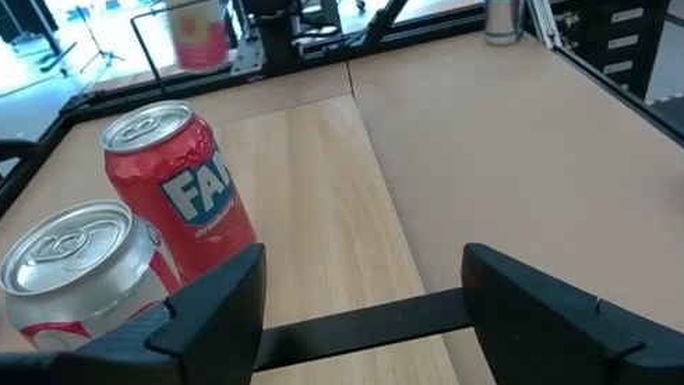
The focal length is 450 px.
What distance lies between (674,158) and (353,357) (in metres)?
0.346

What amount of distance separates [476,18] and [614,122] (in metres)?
0.319

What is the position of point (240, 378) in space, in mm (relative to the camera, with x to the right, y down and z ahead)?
(-19, 35, 84)

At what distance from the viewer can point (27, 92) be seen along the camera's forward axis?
3.483 metres

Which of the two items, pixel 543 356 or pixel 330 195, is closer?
pixel 543 356

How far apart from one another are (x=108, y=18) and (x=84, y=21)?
0.197 meters

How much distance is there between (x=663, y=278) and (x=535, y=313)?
311 mm

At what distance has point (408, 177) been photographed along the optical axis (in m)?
0.459

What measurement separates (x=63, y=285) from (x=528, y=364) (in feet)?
0.549

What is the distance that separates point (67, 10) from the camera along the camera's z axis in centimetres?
367.1

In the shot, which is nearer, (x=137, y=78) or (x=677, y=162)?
(x=677, y=162)

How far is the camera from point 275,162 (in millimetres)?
431

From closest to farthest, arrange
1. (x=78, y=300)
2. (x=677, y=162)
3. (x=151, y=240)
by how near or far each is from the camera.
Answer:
(x=78, y=300) < (x=151, y=240) < (x=677, y=162)

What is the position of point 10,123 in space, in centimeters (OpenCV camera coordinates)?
(-236.2, -49.1, 307.5)

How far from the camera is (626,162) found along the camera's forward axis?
417mm

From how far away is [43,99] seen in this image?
328.5 cm

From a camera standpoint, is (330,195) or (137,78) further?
(137,78)

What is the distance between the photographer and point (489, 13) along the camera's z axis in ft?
2.102

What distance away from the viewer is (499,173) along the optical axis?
17.21 inches

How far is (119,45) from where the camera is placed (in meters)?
3.586

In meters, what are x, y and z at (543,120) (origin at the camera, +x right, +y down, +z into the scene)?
(0.215, -0.077, 0.491)

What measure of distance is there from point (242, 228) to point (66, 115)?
0.584 meters

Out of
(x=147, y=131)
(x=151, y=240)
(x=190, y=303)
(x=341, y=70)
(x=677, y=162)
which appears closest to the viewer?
(x=190, y=303)
